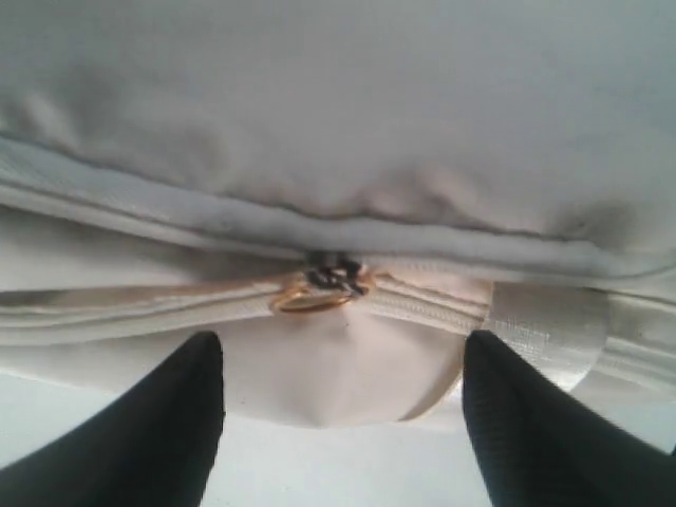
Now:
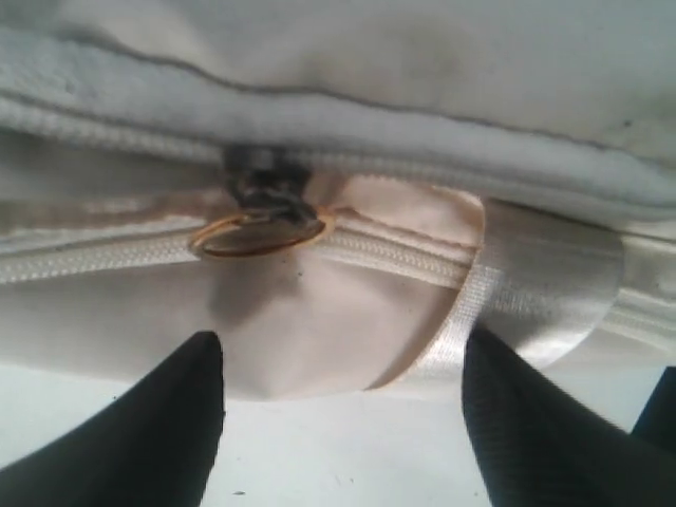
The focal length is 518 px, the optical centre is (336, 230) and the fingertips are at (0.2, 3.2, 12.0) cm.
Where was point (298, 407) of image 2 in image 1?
[344, 438]
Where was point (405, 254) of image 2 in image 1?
[431, 309]
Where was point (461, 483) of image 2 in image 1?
out of view
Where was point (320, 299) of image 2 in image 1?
[362, 344]
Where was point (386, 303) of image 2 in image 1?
[416, 348]
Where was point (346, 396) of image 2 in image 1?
[385, 428]
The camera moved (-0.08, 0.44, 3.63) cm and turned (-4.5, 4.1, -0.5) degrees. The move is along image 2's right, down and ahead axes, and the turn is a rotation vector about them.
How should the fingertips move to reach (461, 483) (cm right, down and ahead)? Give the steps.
Match in image 1: out of view, so can't triangulate
Estimated depth ≈ 30.3 cm
Right of the camera ≈ 7.2 cm
Down from the camera ≈ 14.6 cm
Offset = (right, down, depth) − fingertips = (7.2, 14.6, 30.3) − (0.2, 3.2, 12.0) = (7.0, 11.4, 18.3) cm
Between the fingers? no
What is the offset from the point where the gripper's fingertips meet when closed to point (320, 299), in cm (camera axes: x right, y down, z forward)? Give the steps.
Match in image 1: (362, 344)
Lens distortion: small
Corrected for the turn = (362, 344) rotated by (4.5, -4.1, 0.5) degrees = (324, 302)
Parallax in x = 324 − 320 = 4 px, too small to triangulate
Estimated depth ≈ 12.5 cm
Right of the camera = (x − centre x) × depth ÷ focal length = (320 − 336) × 12.5 ÷ 518 = -0.4 cm
Down from the camera = (y − centre y) × depth ÷ focal length = (299 − 230) × 12.5 ÷ 518 = 1.7 cm
Offset = (right, down, depth) − fingertips = (-0.4, 1.7, 12.5) − (0.2, 3.2, 12.0) = (-0.6, -1.5, 0.5) cm
Between the fingers? maybe
